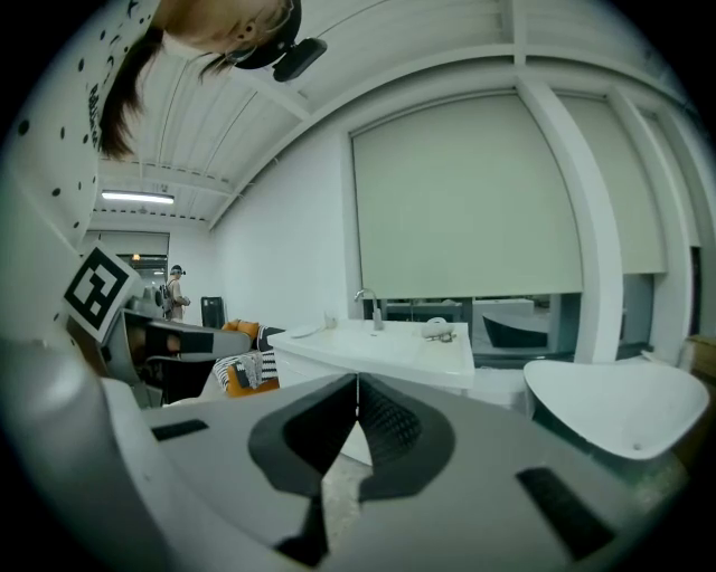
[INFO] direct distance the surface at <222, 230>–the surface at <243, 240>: 1.39 meters.
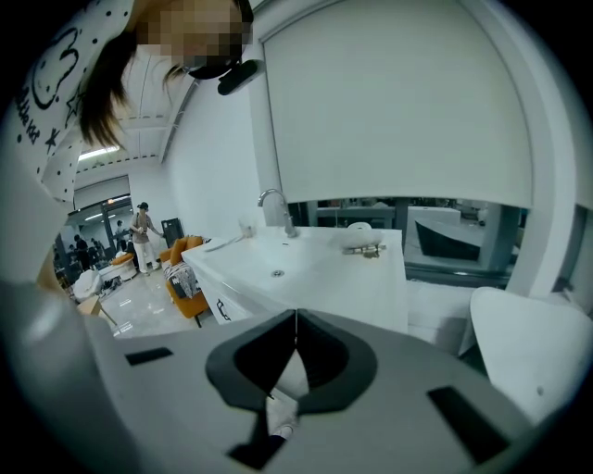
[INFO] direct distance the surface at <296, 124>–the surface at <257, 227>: 0.73 meters.
